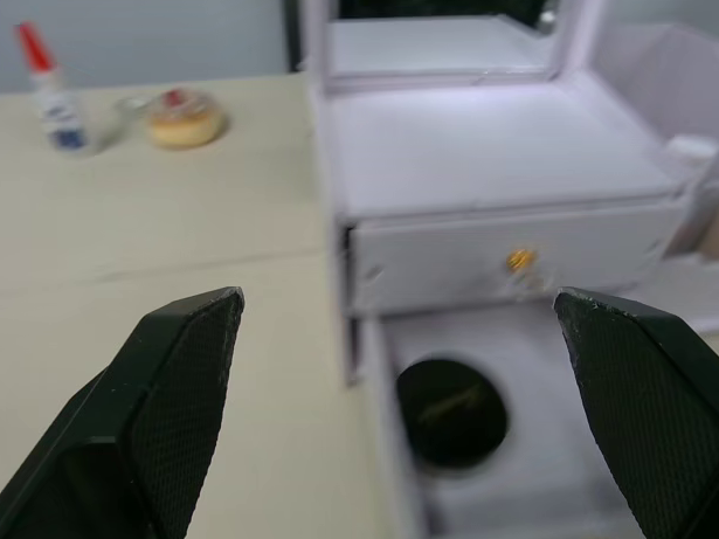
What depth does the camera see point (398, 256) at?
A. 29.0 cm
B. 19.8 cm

B

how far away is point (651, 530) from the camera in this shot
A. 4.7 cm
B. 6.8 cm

B

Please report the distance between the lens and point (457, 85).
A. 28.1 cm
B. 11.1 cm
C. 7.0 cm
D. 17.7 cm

A

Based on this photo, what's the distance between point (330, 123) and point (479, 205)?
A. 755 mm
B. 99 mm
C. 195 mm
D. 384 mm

B

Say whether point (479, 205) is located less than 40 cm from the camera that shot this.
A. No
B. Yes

B

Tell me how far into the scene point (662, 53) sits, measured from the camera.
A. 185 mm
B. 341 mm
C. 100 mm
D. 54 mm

B

